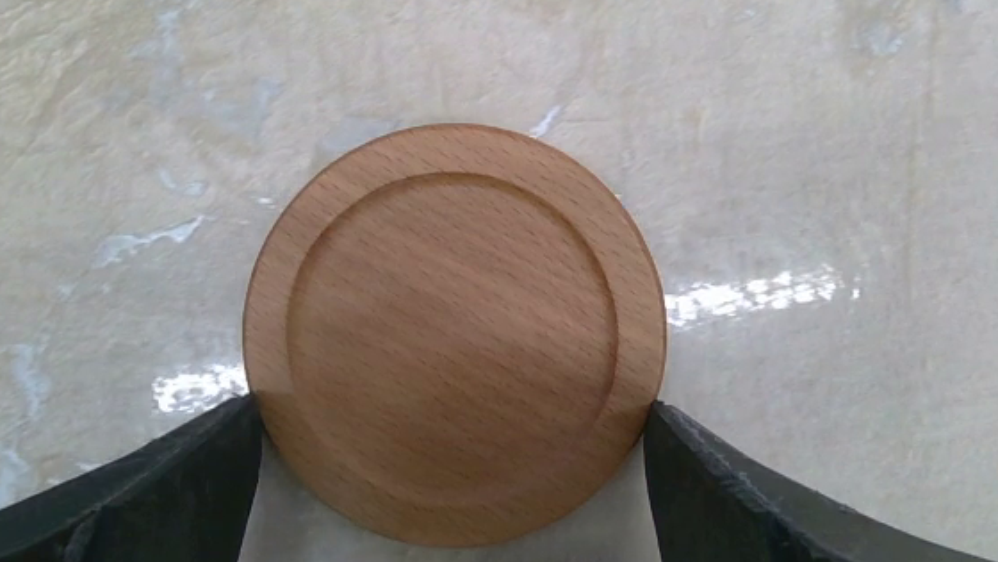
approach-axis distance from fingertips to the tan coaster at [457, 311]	14 millimeters
